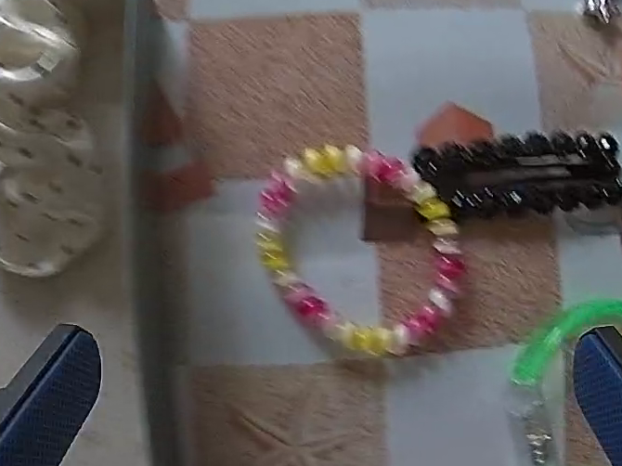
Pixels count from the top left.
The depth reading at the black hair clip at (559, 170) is 19.8 cm.
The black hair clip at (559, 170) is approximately 2.7 cm in width.
